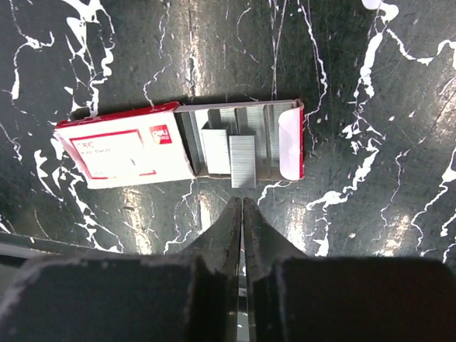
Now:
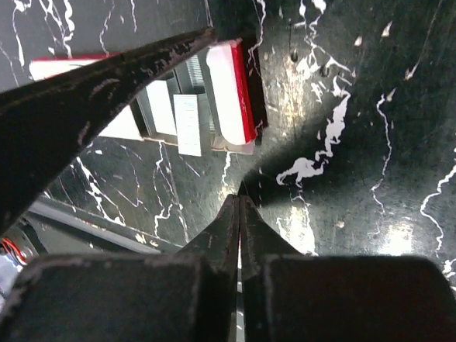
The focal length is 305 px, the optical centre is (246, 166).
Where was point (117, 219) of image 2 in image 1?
[113, 247]
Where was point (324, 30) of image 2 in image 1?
[369, 108]
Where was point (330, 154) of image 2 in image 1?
[355, 188]
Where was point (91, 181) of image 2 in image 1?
[87, 214]
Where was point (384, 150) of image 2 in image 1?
[394, 185]
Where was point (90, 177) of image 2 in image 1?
[86, 210]
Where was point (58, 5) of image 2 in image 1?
[95, 51]
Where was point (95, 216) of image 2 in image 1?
[81, 247]
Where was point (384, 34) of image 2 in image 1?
[409, 116]
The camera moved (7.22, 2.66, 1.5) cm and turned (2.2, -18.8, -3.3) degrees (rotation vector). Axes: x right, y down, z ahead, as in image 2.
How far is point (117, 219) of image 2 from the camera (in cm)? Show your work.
Match in image 1: (113, 247)
Lens distortion: small
Without the rotation = (113, 247) rotated by (-2.2, 18.8, 3.3) degrees = (216, 248)
Parallax in x = 216 − 117 = 99 px
Pixels from centre = 216 − 246 = -30 px
Depth = (focal length × move right − pixels from centre × move ahead) / parallax = (305 × 7.22 − (-30) × 1.5) / 99 = (2202.1 − (-45)) / 99 = 2247.1 / 99 = 22.7 cm
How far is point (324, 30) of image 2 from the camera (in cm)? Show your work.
Match in image 1: (369, 108)
Lens distortion: small
Without the rotation = (369, 108) rotated by (-2.2, 18.8, 3.3) degrees = (511, 121)
Parallax in x = 511 − 324 = 187 px
Pixels from centre = 511 − 246 = 265 px
Depth = (focal length × move right − pixels from centre × move ahead) / parallax = (305 × 7.22 − 265 × 1.5) / 187 = (2202.1 − 397.5) / 187 = 1804.6 / 187 = 9.7 cm
